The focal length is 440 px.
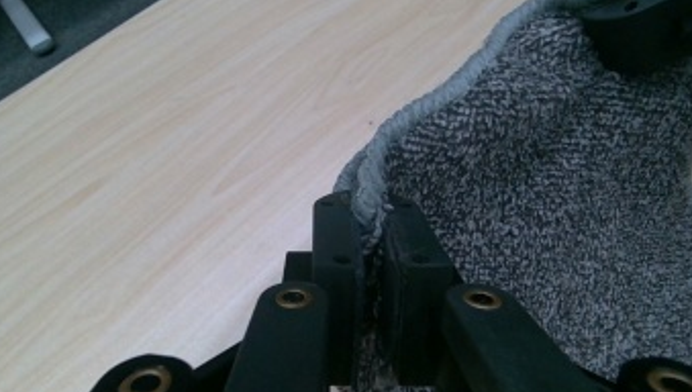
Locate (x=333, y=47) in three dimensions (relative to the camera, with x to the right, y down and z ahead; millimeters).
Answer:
(-8, -92, 278)

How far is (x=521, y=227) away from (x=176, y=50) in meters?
0.26

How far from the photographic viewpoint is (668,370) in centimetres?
5.7

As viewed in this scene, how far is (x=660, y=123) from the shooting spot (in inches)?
4.96

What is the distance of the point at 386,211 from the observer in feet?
0.30

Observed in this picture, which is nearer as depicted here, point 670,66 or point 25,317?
point 670,66

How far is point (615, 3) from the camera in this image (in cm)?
10.8

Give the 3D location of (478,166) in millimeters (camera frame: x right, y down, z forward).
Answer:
(29, -7, 100)

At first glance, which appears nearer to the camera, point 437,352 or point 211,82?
point 437,352

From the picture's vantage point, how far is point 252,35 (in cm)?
29.2

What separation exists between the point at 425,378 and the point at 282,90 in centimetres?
21.4

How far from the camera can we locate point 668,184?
138 mm

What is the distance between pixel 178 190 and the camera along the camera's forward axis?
0.751 feet

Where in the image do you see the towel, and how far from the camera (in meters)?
[554,217], 0.116 meters

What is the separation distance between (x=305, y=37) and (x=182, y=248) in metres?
0.16

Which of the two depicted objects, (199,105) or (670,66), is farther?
(199,105)

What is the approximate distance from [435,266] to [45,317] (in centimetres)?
20.1

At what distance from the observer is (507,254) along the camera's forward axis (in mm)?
110
